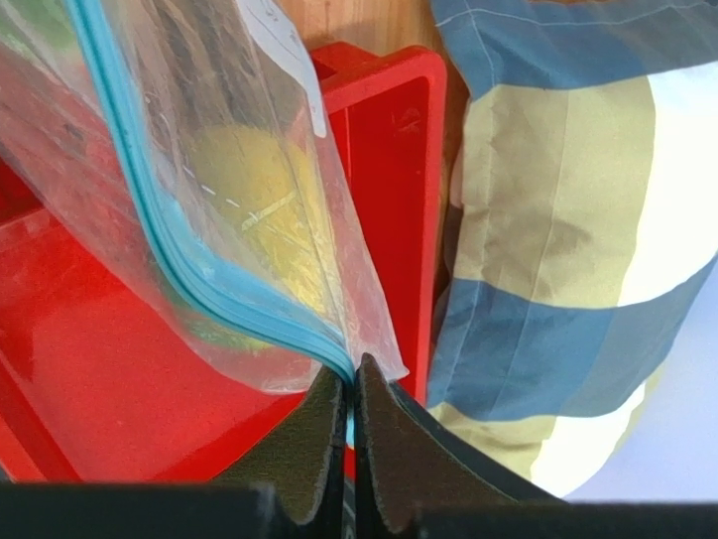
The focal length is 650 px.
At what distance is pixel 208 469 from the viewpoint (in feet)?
1.821

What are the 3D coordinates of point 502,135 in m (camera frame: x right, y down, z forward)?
(0.102, -0.095, 0.460)

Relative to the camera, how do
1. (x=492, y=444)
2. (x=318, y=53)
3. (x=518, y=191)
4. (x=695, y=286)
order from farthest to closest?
(x=492, y=444) → (x=695, y=286) → (x=518, y=191) → (x=318, y=53)

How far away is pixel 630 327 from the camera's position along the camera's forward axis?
574mm

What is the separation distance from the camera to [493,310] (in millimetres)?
576

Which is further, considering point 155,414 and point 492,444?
point 492,444

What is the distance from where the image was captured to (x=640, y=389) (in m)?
0.695

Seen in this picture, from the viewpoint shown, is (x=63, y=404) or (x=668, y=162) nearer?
(x=63, y=404)

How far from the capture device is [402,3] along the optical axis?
422 millimetres

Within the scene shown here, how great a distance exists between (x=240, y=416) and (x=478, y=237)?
252 mm

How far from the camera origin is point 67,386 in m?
0.410

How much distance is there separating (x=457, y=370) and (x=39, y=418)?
0.370 meters

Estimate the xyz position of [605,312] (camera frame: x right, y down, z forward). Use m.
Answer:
(0.209, 0.037, 0.547)

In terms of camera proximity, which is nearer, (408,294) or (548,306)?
(408,294)

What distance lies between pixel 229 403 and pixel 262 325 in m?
0.414

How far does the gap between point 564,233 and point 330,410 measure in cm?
42.7

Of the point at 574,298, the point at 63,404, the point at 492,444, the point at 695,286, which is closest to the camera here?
the point at 63,404

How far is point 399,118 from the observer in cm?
39.7

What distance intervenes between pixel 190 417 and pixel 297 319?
0.402 m

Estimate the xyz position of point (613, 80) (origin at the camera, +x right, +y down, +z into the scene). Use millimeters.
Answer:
(172, -127, 436)

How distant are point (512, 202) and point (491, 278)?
0.282 feet

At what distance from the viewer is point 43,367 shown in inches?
15.37

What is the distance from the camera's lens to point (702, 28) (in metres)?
0.506
